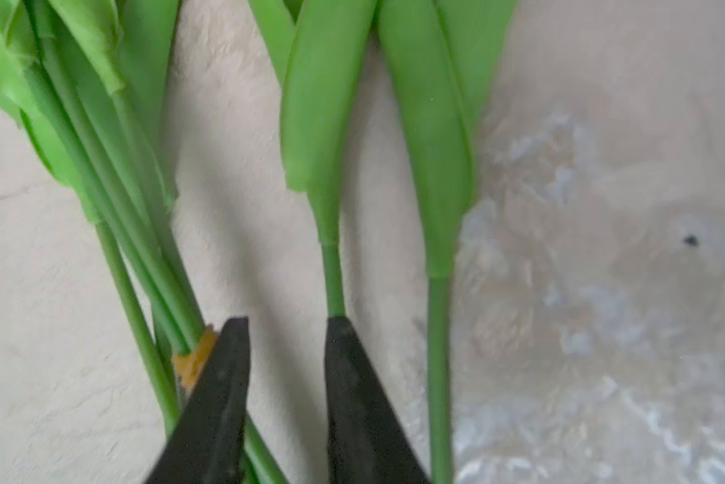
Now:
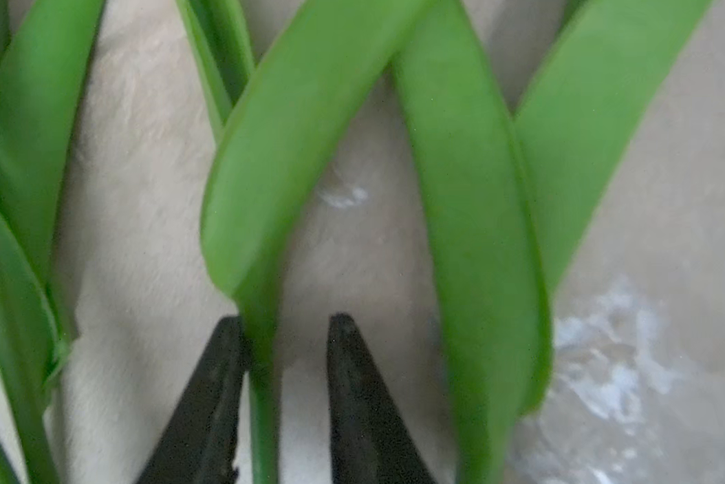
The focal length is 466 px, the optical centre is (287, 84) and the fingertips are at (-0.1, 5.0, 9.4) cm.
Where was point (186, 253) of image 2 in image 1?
[248, 128]
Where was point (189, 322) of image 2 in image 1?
[252, 175]
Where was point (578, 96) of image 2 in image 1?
out of view
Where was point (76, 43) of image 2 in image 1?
out of view
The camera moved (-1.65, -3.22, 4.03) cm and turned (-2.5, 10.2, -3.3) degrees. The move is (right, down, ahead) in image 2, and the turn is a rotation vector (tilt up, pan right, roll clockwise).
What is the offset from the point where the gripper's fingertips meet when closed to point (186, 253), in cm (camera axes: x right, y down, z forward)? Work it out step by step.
Same point in image 1: (248, 128)
Lens distortion: small
Without the rotation = (248, 128) rotated by (2.5, -10.2, 3.3) degrees = (161, 104)
Shift in y = 104 - 253 = -149 px
Pixels from centre = 104 - 84 = 20 px
Depth = (focal length * move down - pixels from centre * move ahead) / shift = (466 * (-3.22) - 20 * 4.03) / (-149) = (-1500.52 - 80.6) / (-149) = -1581.12 / (-149) = 10.6 cm
Right of the camera: about -2.3 cm
Down from the camera: about 3.6 cm
Offset = (right, down, depth) - fingertips = (-2.3, 3.6, 10.6) - (-0.1, 5.0, 9.4) = (-2.2, -1.4, 1.2) cm
Between the fingers? no
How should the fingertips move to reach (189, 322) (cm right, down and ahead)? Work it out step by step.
Same point in image 1: (252, 175)
Lens distortion: small
Without the rotation = (252, 175) rotated by (2.5, -10.2, 3.3) degrees = (162, 152)
Shift in y = 152 - 322 = -170 px
Pixels from centre = 152 - 84 = 68 px
Depth = (focal length * move down - pixels from centre * move ahead) / shift = (466 * (-3.22) - 68 * 4.03) / (-170) = (-1500.52 - 274.04) / (-170) = -1774.56 / (-170) = 10.4 cm
Right of the camera: about -2.2 cm
Down from the camera: about 5.0 cm
Offset = (right, down, depth) - fingertips = (-2.2, 5.0, 10.4) - (-0.1, 5.0, 9.4) = (-2.1, 0.0, 1.0) cm
Between the fingers? maybe
